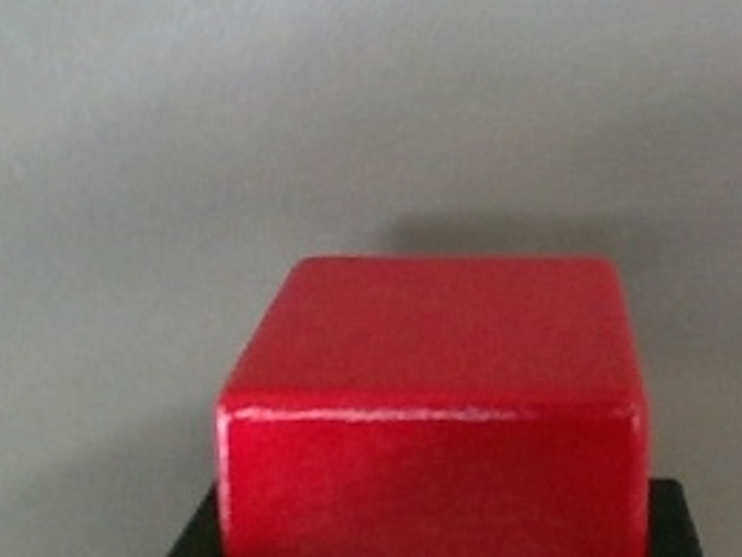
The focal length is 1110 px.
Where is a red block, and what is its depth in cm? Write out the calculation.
Location: (432, 418)
Edges: (221, 509), (643, 509)
Span in the image = 643 - 221 = 422 px
Physical span ≈ 4.9 cm
Depth = focal length × physical span / span in the image = 1110 × 4.9 / 422 = 12.9 cm
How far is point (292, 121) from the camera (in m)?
0.213
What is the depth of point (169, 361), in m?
0.217
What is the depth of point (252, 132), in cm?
21.3
